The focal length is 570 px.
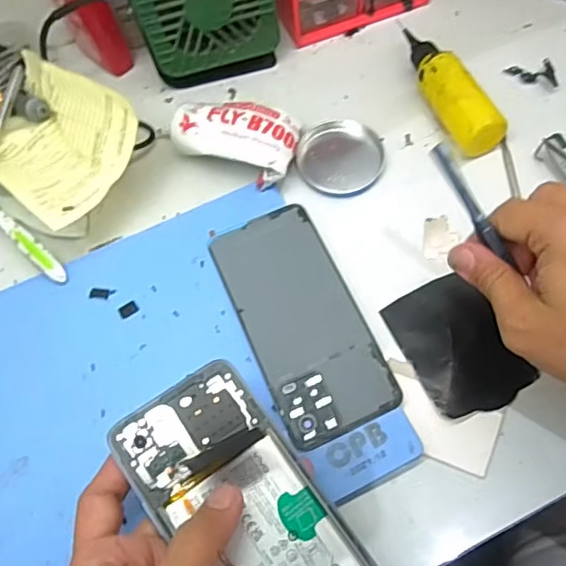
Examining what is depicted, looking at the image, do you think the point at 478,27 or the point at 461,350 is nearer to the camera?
the point at 461,350

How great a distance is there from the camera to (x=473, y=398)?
341 mm

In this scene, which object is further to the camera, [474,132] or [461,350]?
[474,132]

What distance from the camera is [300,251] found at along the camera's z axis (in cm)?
39.0

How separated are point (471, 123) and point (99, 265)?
27.7cm

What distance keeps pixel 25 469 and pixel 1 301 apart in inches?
4.70

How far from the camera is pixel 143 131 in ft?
1.482

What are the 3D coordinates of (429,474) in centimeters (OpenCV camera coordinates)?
(8.8, 11.4, 32.7)

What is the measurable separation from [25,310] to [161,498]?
178 mm

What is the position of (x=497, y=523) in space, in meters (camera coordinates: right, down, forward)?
(0.123, 0.138, 0.311)

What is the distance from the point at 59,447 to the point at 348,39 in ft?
1.256

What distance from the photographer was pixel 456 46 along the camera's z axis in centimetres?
47.3

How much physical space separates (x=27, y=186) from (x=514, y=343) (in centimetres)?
31.7

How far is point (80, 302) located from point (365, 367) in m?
0.194

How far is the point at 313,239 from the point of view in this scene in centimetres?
39.4

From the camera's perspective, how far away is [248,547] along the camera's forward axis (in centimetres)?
28.1

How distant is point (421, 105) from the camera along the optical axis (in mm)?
441

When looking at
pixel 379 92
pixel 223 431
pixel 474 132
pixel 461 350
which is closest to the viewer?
pixel 223 431

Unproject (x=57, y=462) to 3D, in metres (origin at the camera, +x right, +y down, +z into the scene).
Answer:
(-0.132, 0.107, 0.348)

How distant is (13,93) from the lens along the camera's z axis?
17.64 inches

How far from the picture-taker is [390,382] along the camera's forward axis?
0.344 metres

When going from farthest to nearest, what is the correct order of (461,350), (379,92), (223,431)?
1. (379,92)
2. (461,350)
3. (223,431)

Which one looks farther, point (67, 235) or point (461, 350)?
point (67, 235)
